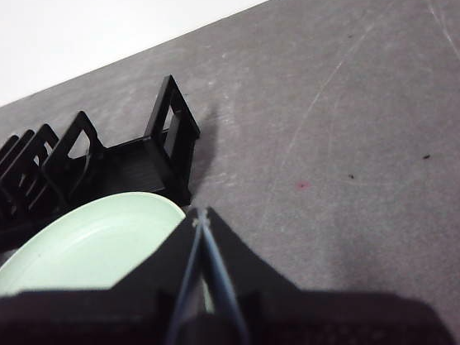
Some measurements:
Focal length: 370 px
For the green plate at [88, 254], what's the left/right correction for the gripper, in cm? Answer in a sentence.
The lateral move that lines the hand up with the green plate at [88, 254] is 9.4 centimeters to the left.
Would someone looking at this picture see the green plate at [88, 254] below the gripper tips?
Yes.
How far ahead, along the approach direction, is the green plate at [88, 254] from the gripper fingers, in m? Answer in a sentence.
The remaining forward travel before the fingers are even with the green plate at [88, 254] is 0.142 meters.
